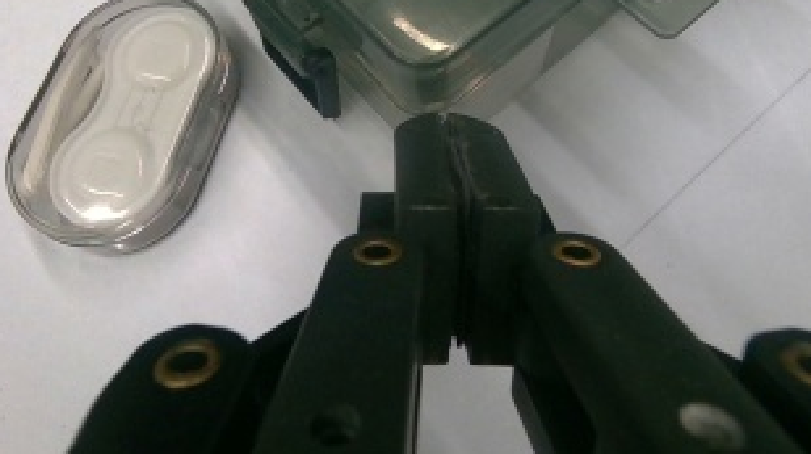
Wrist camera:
will need to grip the oval case located at (122, 116), how wide is it
Tell me briefly. -> The oval case located at (122, 116) measures 4.3 centimetres across.
Camera distance of the oval case located at (122, 116)? Tell me briefly. -> The camera sees the oval case located at (122, 116) at a depth of 12.7 centimetres.
I'd like the real length of the oval case located at (122, 116), please. Tell me briefly. -> Taking its longest dimension, the oval case located at (122, 116) measures about 6.2 centimetres.
